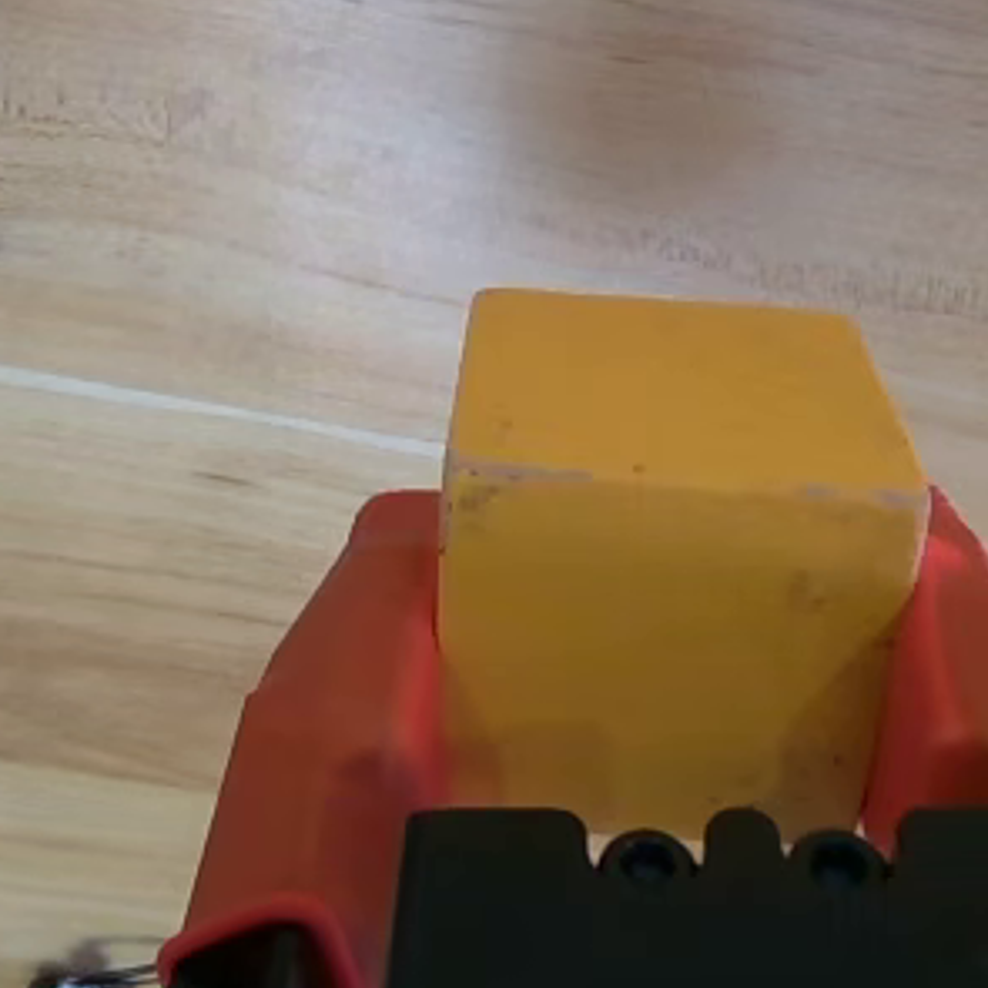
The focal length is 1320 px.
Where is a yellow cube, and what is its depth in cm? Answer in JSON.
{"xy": [684, 487], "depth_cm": 11.1}
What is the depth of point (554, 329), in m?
0.131
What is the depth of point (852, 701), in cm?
12.2
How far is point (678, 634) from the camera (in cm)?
11.8
